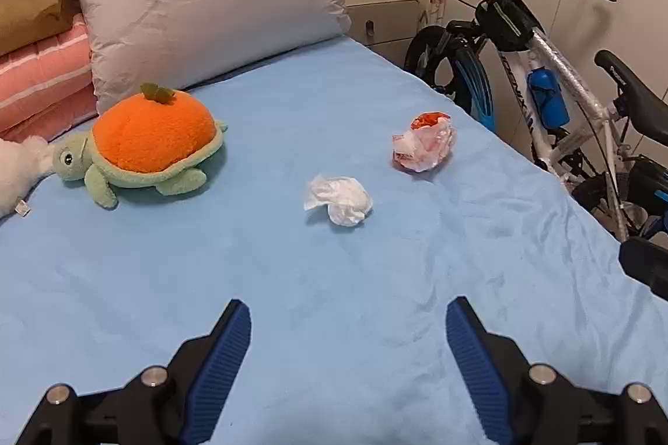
Is the pink-and-white crumpled wrapper @ (425, 143) small enough across to fit a 9 cm opening? Reply YES or NO. -> YES.
